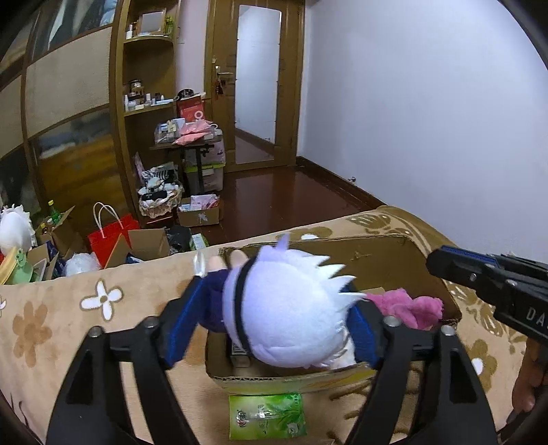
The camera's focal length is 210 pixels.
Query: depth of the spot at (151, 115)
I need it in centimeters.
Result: around 103.6cm
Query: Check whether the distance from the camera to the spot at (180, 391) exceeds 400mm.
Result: no
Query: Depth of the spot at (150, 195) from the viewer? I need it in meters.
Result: around 1.029m
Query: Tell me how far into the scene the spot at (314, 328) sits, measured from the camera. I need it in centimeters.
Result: around 8.2cm
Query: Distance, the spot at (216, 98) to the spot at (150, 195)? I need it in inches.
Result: around 39.7in
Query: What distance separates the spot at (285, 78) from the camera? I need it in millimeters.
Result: around 1619mm
